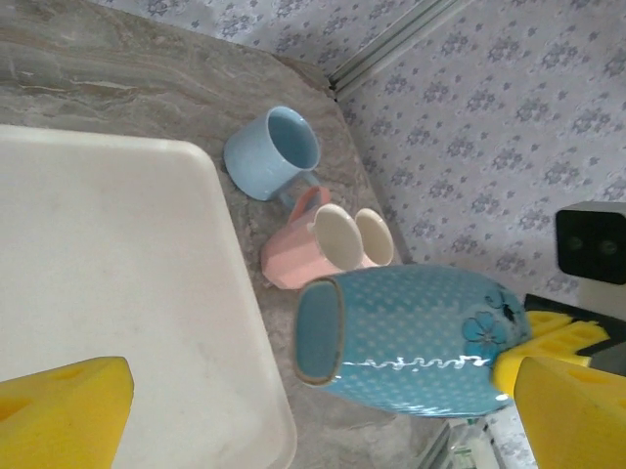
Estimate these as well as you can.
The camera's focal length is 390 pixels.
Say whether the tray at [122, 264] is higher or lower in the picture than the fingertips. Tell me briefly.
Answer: In the picture, the tray at [122, 264] appears higher than the fingertips.
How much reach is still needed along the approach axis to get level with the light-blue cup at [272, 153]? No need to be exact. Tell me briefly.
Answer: About 38 centimetres, forward only.
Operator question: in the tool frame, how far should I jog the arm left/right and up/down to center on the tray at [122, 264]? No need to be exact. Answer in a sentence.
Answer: Go 19 centimetres to the left and 11 centimetres down.
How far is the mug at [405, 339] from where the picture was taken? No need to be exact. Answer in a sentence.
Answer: That's 17 centimetres.
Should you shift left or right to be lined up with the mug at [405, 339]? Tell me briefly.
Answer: Confirmed: right.
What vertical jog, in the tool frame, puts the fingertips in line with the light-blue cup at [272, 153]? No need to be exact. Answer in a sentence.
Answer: It's 4 centimetres down in the gripper's frame.
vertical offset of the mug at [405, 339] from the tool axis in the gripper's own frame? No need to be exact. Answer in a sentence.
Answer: The up/down move of the end effector in its own frame that lines it up with the mug at [405, 339] is 4 centimetres down.
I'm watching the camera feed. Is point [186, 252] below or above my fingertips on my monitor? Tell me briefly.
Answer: In the shot, point [186, 252] is above the fingertips.
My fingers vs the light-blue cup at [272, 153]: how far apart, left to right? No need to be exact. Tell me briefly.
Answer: Should be 6 centimetres to the left.
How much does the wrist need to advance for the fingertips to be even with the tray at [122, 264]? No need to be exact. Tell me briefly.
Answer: Estimated 24 centimetres.
